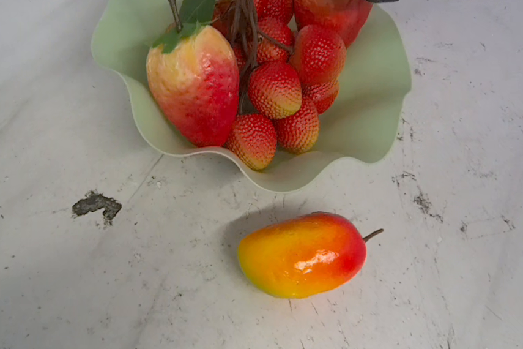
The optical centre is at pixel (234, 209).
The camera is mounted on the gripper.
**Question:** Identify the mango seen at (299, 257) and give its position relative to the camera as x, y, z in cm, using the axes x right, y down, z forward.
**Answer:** 4.3, 2.8, 24.8

